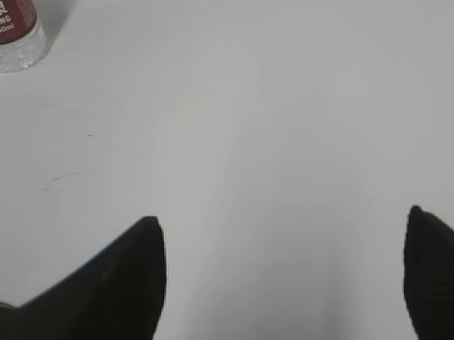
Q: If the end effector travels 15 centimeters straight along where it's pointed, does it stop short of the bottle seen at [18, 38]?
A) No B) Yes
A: B
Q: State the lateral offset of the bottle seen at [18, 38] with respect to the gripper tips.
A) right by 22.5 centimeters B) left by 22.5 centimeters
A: B
